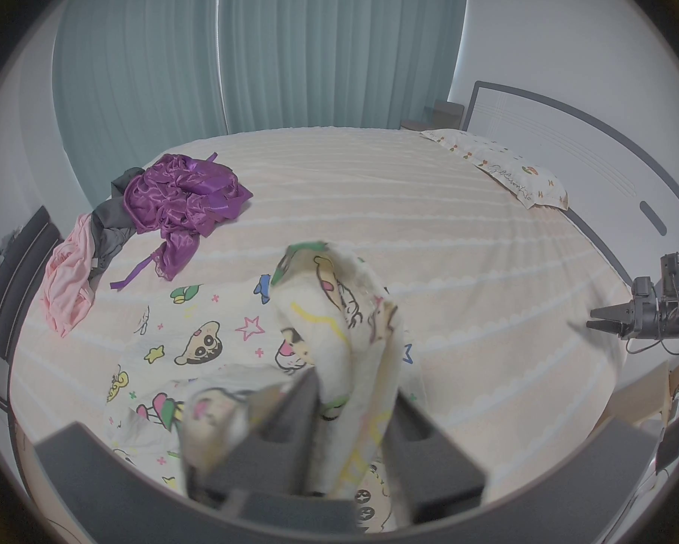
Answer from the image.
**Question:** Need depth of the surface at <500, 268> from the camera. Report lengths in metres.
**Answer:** 0.268 metres

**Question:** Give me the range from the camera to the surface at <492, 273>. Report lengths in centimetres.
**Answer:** 26.0 centimetres

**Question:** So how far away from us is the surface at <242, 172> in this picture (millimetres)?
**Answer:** 466 millimetres

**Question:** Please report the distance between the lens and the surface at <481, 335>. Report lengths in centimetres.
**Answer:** 19.4 centimetres

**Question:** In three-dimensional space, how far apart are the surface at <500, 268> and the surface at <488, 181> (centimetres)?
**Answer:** 47.2 centimetres

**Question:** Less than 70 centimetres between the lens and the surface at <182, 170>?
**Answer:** yep

